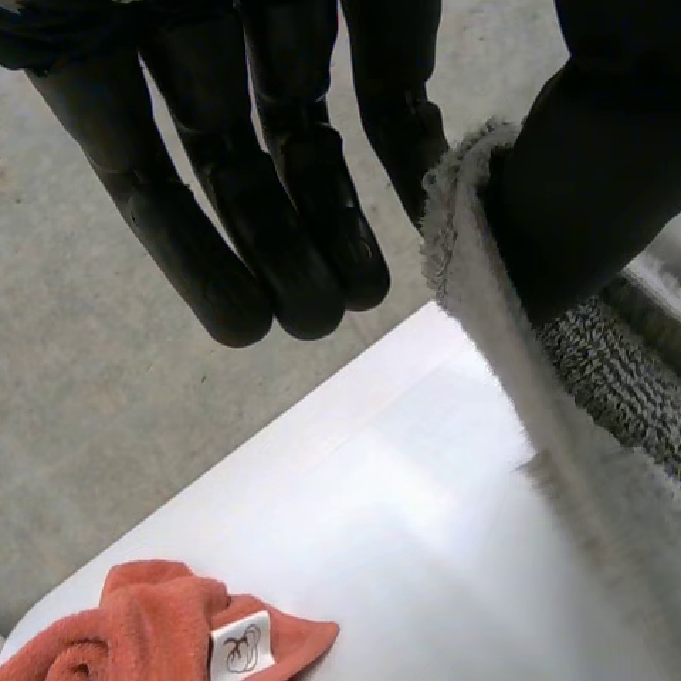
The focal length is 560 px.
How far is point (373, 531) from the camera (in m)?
0.437
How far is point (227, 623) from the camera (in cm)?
34.9
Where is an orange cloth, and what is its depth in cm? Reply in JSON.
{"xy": [148, 630], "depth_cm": 33.6}
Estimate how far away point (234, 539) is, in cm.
53.2
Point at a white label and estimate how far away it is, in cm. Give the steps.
Location: (243, 653)
Edges: (214, 650), (268, 643)
Size in pixels = √((268 − 214)² + (650 − 643)²) = 54 px
True size ≈ 3.3 cm
Distance from the camera = focal length × true size ÷ size in pixels = 560 × 3.3 ÷ 54 = 34.2 cm
